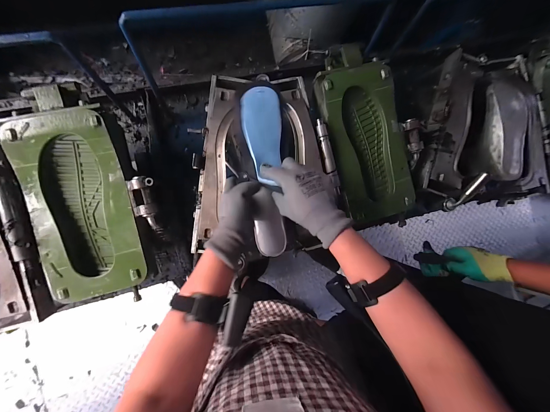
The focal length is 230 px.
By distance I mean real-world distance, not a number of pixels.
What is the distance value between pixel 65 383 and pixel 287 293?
1189mm

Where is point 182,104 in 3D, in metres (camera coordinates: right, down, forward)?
(-0.246, -0.271, 0.618)

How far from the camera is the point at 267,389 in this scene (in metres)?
0.27

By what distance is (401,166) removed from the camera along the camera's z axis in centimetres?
55.1

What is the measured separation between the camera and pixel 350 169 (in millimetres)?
522

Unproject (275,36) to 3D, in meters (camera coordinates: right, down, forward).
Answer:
(0.001, -0.731, 1.004)

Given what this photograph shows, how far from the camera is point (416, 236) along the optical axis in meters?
1.55

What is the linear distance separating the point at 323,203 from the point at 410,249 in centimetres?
145.6

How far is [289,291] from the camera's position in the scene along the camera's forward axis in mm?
1355

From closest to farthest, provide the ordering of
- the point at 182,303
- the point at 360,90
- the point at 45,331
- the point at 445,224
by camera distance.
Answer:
the point at 182,303 < the point at 360,90 < the point at 45,331 < the point at 445,224

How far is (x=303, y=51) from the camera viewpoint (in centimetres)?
90.0

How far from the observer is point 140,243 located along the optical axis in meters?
0.45

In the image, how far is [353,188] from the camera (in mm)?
525

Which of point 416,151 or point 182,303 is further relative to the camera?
point 416,151

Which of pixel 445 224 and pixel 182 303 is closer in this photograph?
pixel 182 303

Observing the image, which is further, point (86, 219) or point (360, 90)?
point (360, 90)

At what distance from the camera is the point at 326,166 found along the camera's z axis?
50.6cm

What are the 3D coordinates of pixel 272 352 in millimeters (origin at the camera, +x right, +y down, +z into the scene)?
(-4, 223, 352)

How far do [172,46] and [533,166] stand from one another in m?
1.56

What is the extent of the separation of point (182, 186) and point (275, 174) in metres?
0.33

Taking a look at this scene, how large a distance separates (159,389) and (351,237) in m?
0.31

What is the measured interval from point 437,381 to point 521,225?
2.39 metres

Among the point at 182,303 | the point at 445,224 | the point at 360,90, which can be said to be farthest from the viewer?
the point at 445,224
